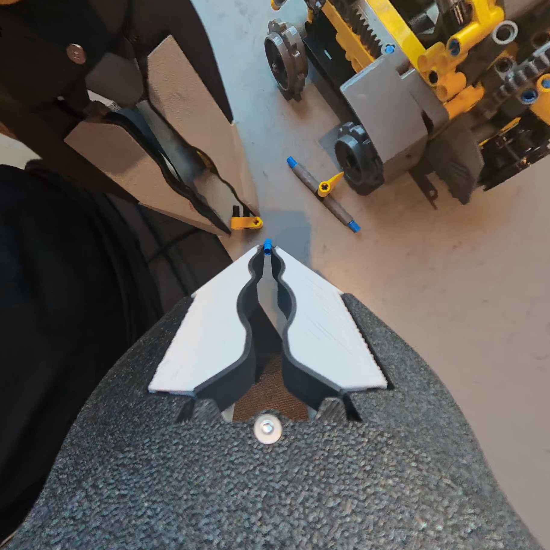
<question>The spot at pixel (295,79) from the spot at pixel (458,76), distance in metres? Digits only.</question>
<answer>0.093</answer>
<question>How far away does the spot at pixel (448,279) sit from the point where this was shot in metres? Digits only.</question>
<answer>0.166</answer>
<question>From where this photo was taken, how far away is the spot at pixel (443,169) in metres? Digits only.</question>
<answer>0.138</answer>
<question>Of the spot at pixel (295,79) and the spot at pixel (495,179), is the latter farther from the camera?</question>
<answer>No.</answer>
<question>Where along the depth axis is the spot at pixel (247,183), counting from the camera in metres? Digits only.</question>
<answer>0.153</answer>
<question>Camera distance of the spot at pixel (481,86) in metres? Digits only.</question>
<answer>0.112</answer>
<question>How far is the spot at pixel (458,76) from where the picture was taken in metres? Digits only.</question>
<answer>0.106</answer>
